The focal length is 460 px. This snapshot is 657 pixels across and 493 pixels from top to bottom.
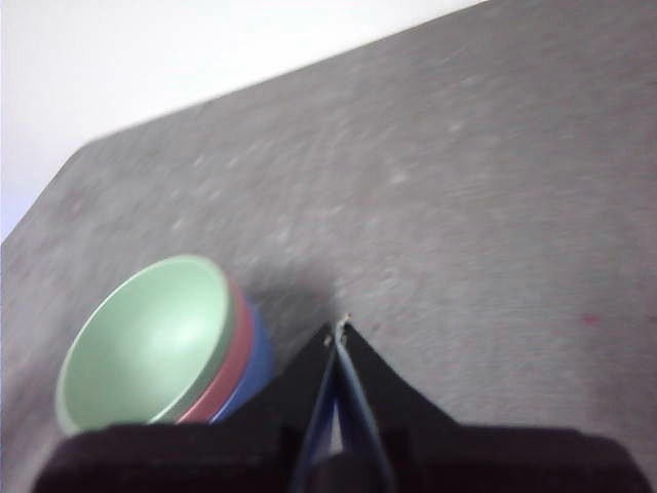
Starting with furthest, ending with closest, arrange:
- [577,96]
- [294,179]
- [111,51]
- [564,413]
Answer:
[111,51]
[294,179]
[577,96]
[564,413]

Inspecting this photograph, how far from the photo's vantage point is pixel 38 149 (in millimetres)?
950

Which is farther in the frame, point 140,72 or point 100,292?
point 140,72

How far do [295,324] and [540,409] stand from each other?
8.47 inches

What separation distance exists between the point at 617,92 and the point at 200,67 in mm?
638

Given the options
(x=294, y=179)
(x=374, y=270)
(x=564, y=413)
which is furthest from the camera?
(x=294, y=179)

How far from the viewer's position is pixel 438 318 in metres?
0.368

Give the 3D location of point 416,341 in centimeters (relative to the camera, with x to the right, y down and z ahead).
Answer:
(6.3, 7.6, 36.4)

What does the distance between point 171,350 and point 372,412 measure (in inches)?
14.18

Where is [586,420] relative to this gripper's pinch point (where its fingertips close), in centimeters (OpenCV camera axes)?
(15.2, 8.1, 14.9)

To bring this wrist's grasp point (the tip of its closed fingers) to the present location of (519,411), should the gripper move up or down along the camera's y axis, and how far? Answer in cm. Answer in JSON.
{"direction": "down", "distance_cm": 8.2}

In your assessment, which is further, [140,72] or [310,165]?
[140,72]

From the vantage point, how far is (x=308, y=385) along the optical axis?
0.092 m

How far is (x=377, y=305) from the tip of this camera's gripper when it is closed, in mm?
272

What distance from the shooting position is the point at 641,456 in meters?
0.261

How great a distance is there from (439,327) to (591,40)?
0.373 metres

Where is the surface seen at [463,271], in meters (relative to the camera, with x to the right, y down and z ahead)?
(0.106, 0.022, 0.386)

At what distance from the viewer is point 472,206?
1.397 ft

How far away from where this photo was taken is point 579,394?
11.56 inches

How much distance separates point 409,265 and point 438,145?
0.523 ft

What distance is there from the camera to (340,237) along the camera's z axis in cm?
47.5

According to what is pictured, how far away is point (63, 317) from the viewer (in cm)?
59.3

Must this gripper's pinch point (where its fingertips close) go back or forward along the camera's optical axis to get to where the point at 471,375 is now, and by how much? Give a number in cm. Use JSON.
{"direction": "forward", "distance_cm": 19.6}

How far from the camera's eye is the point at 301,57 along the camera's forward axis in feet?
2.501

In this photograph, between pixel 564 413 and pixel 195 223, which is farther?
pixel 195 223

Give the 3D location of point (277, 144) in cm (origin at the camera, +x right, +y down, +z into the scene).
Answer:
(-8.2, -14.0, 64.3)

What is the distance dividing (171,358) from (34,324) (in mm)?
330
